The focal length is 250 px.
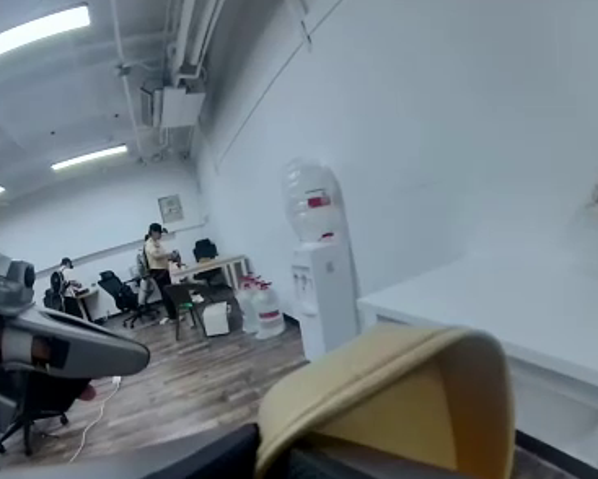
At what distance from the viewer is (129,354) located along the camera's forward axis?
0.144 meters

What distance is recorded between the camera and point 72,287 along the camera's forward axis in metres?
3.177

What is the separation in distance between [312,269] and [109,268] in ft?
15.485

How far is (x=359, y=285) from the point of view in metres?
1.518

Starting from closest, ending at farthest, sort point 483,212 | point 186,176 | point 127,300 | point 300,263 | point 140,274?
point 483,212
point 300,263
point 140,274
point 127,300
point 186,176

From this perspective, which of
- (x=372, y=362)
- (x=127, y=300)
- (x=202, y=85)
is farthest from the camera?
(x=127, y=300)

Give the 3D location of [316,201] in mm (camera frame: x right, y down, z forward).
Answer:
(106, -227, 1489)

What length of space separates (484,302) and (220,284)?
16.459ft

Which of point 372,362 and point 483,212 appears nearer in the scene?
point 372,362

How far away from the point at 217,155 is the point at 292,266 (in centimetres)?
260.9

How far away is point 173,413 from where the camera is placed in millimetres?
1188

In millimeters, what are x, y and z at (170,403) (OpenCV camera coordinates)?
(-894, 1106, 1296)

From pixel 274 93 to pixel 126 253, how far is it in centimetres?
426.4

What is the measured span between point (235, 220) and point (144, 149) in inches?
102.23

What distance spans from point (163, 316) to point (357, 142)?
3753mm

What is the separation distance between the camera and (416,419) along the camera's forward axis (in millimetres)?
114

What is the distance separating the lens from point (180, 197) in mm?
4915

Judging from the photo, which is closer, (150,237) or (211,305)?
(211,305)

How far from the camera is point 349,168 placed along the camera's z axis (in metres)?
1.430

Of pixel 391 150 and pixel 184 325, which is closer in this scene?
pixel 391 150

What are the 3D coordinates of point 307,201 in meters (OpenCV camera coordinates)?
(0.049, -0.226, 1.480)

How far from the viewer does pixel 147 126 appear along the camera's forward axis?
335.6cm

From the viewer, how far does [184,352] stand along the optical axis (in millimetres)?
2112
